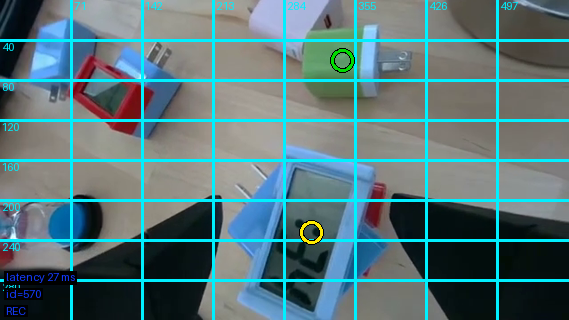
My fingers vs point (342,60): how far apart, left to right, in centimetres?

Looks like 2.0 centimeters to the right.

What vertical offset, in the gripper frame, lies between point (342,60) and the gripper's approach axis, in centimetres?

It's 5.1 centimeters up.

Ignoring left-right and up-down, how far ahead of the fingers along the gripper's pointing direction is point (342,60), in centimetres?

6.1 centimeters ahead.

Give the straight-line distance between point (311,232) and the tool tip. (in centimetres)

Close to 1.0 centimeters.

